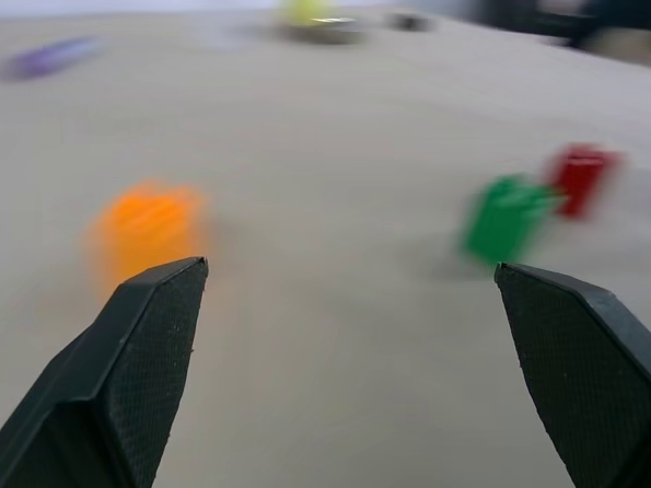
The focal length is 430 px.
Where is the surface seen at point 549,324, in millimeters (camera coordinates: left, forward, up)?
(-42, 80, -15)

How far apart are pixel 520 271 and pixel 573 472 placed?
0.038 m

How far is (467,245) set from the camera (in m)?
0.233

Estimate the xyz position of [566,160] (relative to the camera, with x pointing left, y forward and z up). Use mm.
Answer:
(-153, 273, 53)

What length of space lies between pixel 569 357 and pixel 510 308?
0.079 ft

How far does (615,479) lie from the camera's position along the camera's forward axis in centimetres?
6.2

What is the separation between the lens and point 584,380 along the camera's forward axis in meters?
0.070

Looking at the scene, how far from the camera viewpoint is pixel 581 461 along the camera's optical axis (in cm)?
6.9

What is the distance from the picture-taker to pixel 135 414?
0.208 feet

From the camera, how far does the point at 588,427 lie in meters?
0.068

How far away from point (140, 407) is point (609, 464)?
2.80 inches

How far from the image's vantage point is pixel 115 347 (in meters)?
0.061

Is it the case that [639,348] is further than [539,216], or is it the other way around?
[539,216]

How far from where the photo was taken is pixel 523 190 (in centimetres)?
21.9

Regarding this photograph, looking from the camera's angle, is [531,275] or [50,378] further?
[531,275]

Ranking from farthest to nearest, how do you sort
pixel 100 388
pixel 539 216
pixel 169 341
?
pixel 539 216, pixel 169 341, pixel 100 388

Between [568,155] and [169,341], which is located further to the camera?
[568,155]

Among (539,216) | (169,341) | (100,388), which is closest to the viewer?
(100,388)

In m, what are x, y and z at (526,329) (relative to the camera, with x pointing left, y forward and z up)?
(-0.042, 0.089, -0.018)

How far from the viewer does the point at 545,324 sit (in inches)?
3.21

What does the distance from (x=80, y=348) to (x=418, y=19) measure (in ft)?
2.901

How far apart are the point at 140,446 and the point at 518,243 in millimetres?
198
